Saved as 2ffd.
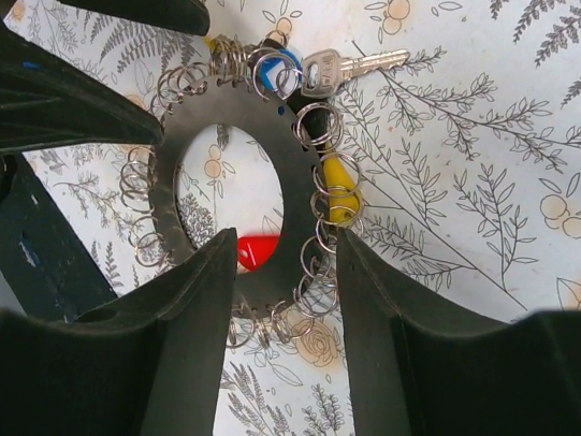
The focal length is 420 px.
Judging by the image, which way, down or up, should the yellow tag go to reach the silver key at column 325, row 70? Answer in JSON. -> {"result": "up"}
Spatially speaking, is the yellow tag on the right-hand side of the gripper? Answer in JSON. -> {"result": true}
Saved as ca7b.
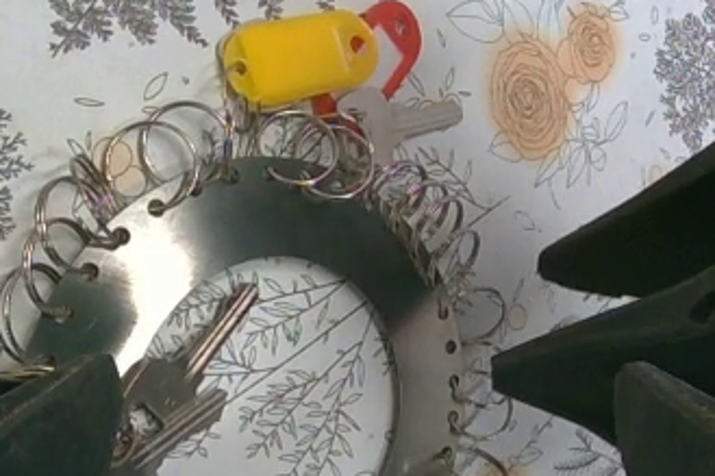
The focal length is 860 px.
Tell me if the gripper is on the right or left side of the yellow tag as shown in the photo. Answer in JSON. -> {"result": "right"}
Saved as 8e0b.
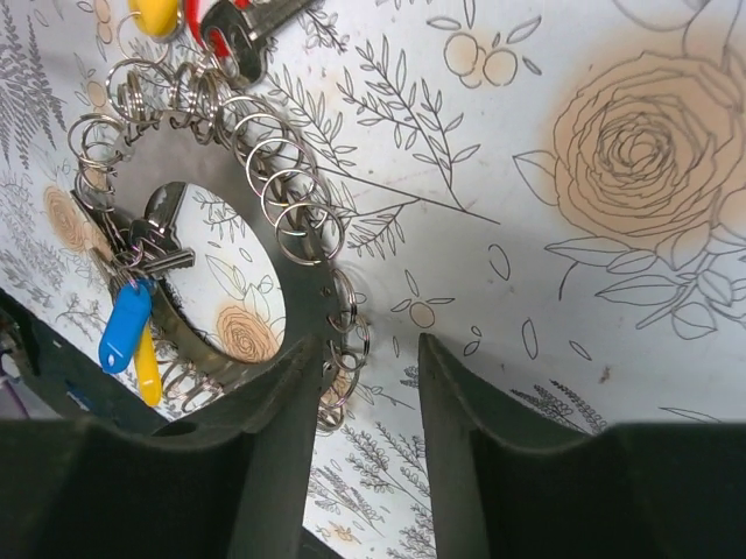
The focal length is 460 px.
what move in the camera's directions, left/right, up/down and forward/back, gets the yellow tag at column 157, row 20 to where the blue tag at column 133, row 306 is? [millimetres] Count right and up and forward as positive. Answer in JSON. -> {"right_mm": -44, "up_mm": -99, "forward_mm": 69}
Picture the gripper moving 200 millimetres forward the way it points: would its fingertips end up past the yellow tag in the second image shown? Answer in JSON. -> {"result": true}
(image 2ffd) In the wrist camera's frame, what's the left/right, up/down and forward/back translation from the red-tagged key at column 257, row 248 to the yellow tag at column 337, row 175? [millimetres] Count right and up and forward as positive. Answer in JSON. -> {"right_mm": 41, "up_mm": 40, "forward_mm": -29}
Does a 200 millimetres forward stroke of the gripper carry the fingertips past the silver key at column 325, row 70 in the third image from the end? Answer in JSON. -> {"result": true}
